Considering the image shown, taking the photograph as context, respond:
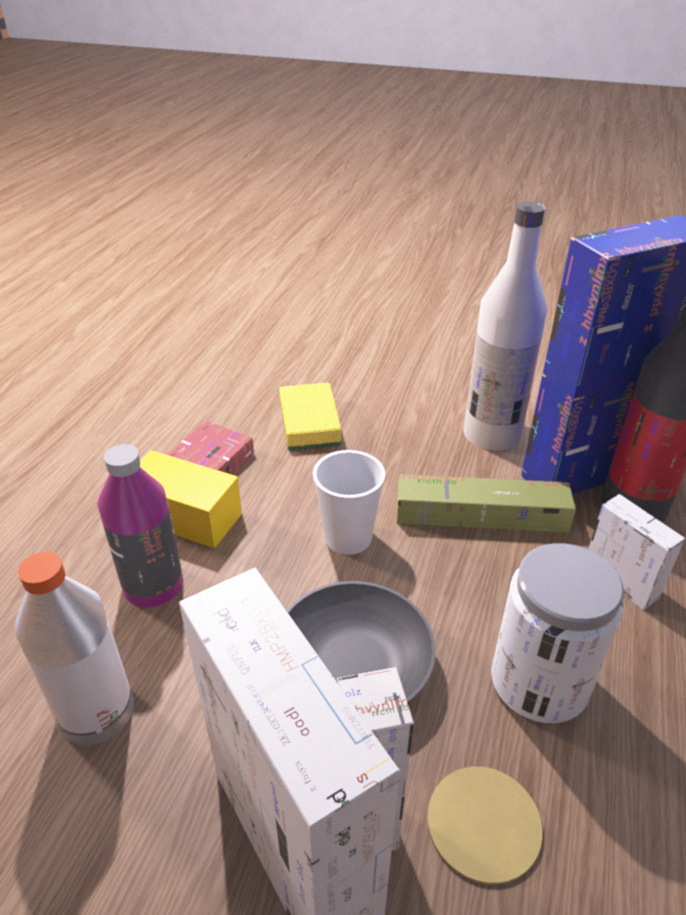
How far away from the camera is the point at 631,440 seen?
77.6 cm

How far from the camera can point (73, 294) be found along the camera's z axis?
125.7 centimetres

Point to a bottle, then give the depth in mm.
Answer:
(508, 340), 827 mm

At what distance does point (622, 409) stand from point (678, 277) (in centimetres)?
15.5

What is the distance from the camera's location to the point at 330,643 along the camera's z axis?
0.69m

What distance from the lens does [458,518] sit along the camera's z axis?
0.81 meters

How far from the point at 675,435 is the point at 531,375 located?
0.19 m

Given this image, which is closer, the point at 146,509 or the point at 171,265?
the point at 146,509

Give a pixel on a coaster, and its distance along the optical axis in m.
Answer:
(484, 825), 0.565 m

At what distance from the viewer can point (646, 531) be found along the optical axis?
2.277 feet

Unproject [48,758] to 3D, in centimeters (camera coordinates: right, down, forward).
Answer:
(-24.8, 25.3, 61.0)

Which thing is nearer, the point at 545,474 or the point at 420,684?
the point at 420,684

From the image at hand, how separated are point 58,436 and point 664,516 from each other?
754 mm

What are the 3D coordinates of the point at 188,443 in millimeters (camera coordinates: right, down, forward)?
(-191, -17, 896)

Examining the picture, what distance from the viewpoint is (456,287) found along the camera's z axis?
1282 millimetres

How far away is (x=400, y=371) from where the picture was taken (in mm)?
1072

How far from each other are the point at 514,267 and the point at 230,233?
0.82 m

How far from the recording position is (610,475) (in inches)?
32.66

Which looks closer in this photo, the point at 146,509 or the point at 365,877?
the point at 365,877
